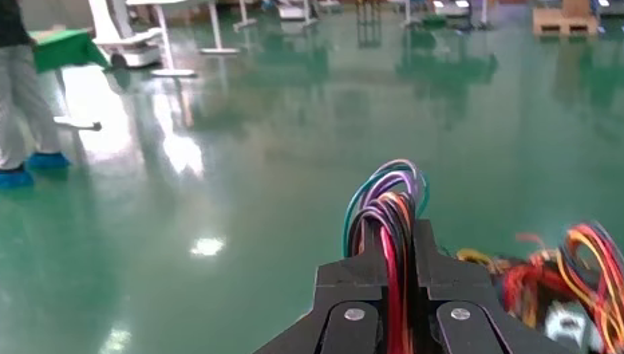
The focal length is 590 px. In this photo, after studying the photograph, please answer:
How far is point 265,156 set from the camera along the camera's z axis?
12.214ft

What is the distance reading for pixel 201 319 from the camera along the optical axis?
221.6 centimetres

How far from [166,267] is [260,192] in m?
0.78

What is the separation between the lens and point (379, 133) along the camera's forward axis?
3953 millimetres

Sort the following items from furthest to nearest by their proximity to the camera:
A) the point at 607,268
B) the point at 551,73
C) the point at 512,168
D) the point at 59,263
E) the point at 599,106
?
the point at 551,73, the point at 599,106, the point at 512,168, the point at 59,263, the point at 607,268

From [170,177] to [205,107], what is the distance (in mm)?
1370

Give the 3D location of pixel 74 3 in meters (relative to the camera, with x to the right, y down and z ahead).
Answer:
(-2.748, -2.001, 7.250)

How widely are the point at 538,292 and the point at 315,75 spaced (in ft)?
16.69

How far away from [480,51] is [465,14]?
176.3cm

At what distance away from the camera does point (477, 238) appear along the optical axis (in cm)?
270.5

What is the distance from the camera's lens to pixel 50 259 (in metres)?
2.77

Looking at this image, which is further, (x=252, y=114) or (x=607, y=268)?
(x=252, y=114)

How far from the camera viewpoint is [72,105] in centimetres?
516.4

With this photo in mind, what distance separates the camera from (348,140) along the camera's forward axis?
12.572 ft

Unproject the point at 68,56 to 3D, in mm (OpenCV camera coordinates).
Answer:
(-1684, -825, 4315)

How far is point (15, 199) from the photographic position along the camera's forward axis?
345.4 cm

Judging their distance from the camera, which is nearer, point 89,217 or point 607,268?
point 607,268
